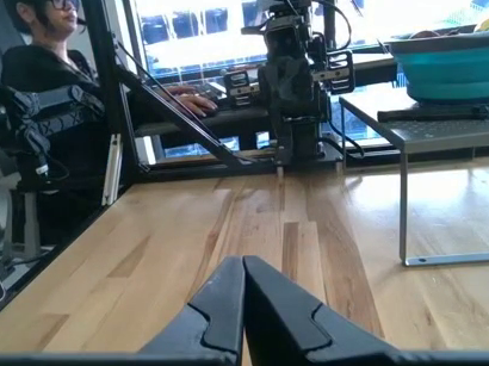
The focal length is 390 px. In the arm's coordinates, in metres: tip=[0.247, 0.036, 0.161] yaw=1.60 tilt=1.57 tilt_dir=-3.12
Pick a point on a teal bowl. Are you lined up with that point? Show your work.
Teal bowl: pixel (480, 67)
Going straight down, the gripper lands: below the image
Error right in the image: about 0.280 m
Error up in the image: about 0.336 m
Image right, in the arm's axes = (cos(yaw), sin(yaw)) = (cos(1.60), sin(1.60)) = (-0.029, 1.000)
Image up, in the arm's axes = (-sin(yaw), cos(yaw)) = (-1.000, -0.029)
Move = error right * image right + error up * image up = 0.280 * (-0.029, 1.000) + 0.336 * (-1.000, -0.029) = (-0.344, 0.270) m
Goal = tip + move = (0.247, 0.036) + (-0.344, 0.270) = (-0.097, 0.306) m
Length of the move = sqrt((-0.344)^2 + 0.270^2) = 0.437 m
Lined up (within 0.02 m)? 0.437 >= 0.02, so no
